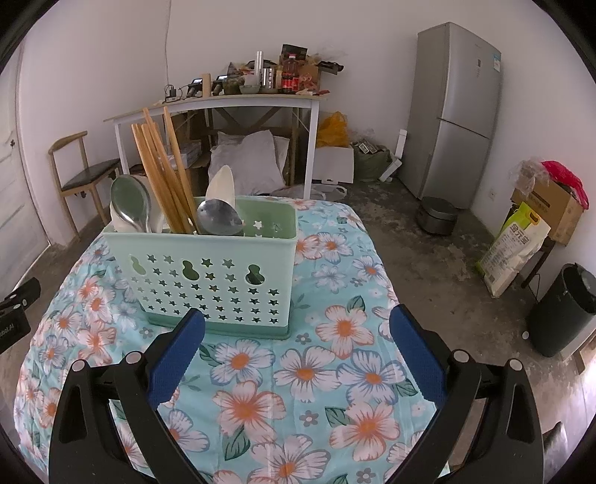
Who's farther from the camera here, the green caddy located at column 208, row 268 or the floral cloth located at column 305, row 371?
The floral cloth
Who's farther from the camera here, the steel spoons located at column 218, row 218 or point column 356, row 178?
Point column 356, row 178
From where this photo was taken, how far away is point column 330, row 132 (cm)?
169.4 centimeters
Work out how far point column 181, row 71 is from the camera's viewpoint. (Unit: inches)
64.4 inches
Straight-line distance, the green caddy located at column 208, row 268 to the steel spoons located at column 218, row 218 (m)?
0.048 meters
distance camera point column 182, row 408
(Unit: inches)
6.4 inches
